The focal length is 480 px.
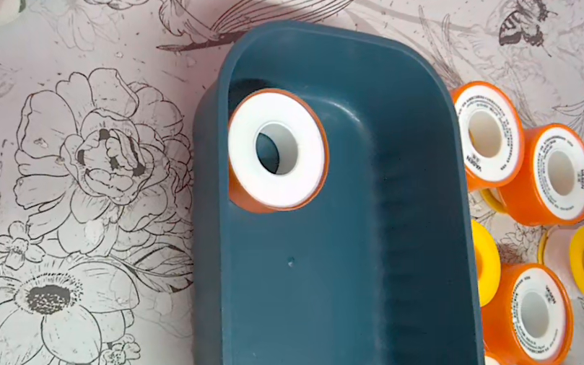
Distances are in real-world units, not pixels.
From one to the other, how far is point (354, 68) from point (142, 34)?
5.46 inches

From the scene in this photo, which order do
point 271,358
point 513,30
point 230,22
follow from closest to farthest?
point 271,358 < point 230,22 < point 513,30

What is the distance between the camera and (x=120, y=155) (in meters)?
0.277

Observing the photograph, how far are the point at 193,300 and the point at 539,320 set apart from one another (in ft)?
0.914

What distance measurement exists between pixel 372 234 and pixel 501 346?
12.7 cm

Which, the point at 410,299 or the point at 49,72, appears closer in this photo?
the point at 49,72

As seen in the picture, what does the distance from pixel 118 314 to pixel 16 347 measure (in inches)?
2.21

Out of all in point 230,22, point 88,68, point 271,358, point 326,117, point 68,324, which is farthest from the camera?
point 326,117

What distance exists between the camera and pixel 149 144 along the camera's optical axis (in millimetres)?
287

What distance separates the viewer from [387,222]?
14.48 inches

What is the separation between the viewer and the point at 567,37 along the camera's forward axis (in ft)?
1.747

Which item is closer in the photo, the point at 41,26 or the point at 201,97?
the point at 41,26

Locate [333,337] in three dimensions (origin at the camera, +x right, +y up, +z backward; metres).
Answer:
(0.022, -0.095, -0.339)

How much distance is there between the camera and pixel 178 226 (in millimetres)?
291

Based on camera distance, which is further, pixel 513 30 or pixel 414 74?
pixel 513 30

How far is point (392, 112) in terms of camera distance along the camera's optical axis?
36.0 cm

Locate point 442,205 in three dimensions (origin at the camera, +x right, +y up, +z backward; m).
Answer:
(0.088, -0.013, -0.339)

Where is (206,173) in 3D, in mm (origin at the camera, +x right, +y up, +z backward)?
(-50, 5, -270)

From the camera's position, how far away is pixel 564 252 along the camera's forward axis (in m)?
0.455

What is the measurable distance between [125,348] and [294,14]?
0.800ft

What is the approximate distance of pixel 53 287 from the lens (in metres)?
0.245

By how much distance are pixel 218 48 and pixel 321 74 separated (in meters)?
0.071

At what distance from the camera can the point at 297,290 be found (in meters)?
0.329
